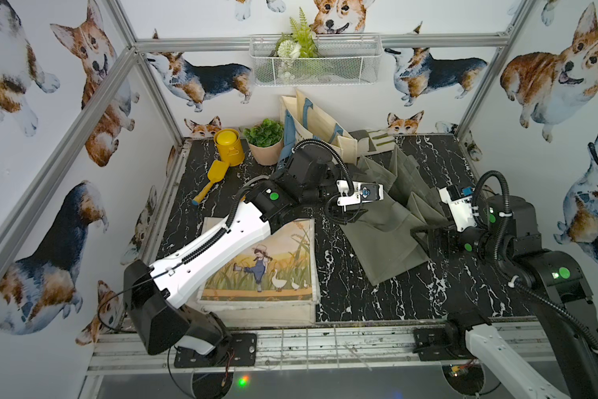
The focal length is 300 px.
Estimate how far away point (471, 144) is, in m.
1.22
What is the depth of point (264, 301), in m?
0.79
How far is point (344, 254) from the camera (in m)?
0.92
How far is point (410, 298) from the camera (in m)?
0.84
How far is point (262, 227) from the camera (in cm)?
47.9
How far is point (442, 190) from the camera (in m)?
0.62
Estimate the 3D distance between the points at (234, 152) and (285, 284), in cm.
50.5
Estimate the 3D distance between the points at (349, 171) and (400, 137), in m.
0.70
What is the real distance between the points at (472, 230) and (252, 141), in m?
0.73
